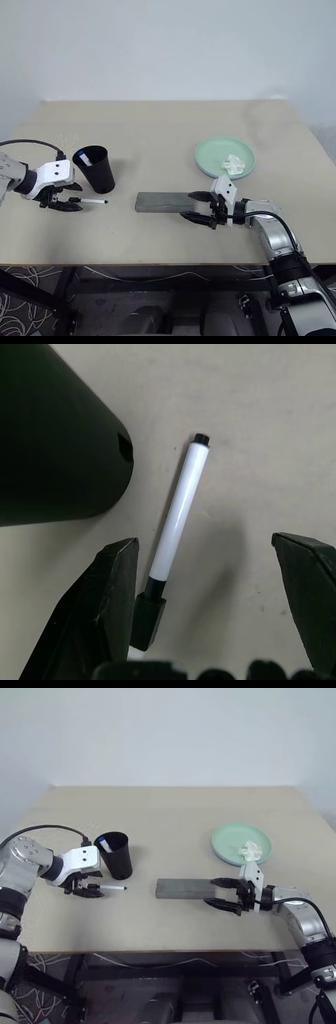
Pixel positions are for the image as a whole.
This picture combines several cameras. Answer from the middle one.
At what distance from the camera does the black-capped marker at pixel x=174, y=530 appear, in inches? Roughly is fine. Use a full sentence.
The range from the camera to the black-capped marker at pixel x=174, y=530 is 5 in.
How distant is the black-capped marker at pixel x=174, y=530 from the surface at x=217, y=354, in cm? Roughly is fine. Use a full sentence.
As the crow flies, the surface at x=217, y=354 to the black-capped marker at pixel x=174, y=530 is 9 cm.
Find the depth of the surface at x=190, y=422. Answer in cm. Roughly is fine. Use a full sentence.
From where the picture was taken, the surface at x=190, y=422 is about 14 cm away.
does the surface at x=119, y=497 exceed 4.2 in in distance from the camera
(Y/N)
Y
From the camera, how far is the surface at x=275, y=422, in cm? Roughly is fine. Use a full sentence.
The camera sees the surface at x=275, y=422 at a depth of 12 cm.
